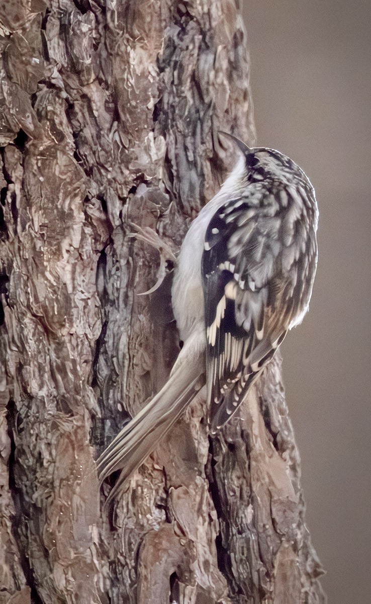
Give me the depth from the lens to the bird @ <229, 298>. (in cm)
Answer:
Approx. 18.1 cm
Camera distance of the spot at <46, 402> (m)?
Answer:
Approx. 0.182 m
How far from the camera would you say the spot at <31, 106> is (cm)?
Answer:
Approx. 17.8 cm
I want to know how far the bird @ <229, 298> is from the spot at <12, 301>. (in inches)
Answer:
Approx. 2.4 in
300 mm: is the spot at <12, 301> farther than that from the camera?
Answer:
No
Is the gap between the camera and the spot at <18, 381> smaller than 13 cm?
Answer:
No
